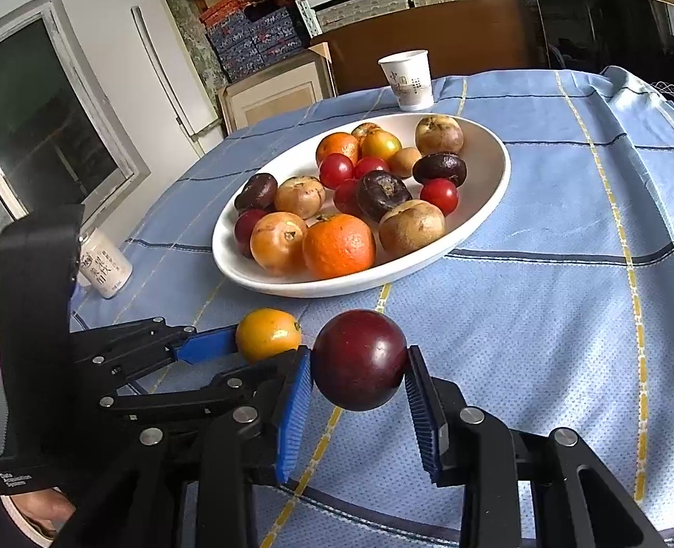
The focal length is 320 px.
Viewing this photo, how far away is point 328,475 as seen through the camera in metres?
0.136

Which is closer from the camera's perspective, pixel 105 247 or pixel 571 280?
pixel 571 280

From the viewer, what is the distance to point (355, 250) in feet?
0.603

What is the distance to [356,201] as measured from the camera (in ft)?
0.784

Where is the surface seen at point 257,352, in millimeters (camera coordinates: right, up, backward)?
(-45, -44, -173)

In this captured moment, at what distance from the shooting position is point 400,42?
986mm

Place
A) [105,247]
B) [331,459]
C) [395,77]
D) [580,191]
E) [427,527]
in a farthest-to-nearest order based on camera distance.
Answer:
[395,77]
[105,247]
[580,191]
[331,459]
[427,527]

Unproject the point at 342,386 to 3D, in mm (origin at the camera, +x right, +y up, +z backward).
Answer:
(2, -41, -113)

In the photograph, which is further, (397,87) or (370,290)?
(397,87)

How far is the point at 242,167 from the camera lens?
0.493 m

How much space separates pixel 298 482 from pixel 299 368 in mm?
81

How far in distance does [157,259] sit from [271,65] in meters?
1.313

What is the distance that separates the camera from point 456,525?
96 mm

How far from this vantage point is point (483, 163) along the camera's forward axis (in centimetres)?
23.1

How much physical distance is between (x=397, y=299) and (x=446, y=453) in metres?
0.132

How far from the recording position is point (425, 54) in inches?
14.21

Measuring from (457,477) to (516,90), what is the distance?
0.502 meters

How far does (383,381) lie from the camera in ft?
0.367

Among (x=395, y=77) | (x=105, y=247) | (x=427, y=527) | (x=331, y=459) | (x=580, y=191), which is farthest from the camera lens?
(x=395, y=77)

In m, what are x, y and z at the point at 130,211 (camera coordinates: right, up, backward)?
(-0.925, 0.274, -1.197)

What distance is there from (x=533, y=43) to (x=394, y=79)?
2.935ft
